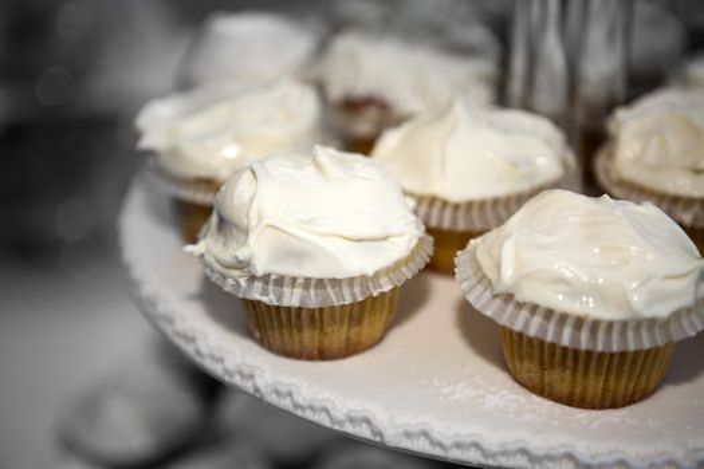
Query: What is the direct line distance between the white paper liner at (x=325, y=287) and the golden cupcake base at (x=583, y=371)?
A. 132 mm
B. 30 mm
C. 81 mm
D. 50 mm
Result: C. 81 mm
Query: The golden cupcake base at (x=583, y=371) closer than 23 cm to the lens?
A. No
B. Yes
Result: A. No
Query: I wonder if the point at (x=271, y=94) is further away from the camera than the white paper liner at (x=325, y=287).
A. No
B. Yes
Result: B. Yes
